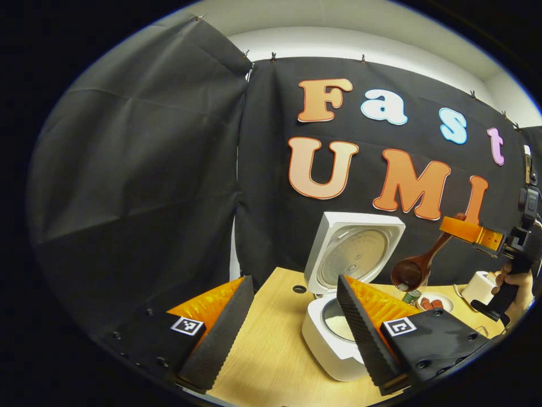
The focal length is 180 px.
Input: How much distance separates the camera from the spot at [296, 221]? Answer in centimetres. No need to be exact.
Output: That's 87 cm.
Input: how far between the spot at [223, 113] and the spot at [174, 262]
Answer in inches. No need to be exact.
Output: I get 30 in.
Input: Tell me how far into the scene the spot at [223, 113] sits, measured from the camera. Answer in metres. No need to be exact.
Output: 0.74 m from the camera.
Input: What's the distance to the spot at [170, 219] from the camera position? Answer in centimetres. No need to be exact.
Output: Somewhere near 58 cm.
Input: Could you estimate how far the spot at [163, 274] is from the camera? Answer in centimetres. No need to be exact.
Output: It's about 54 cm away.
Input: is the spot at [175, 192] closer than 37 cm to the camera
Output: No.
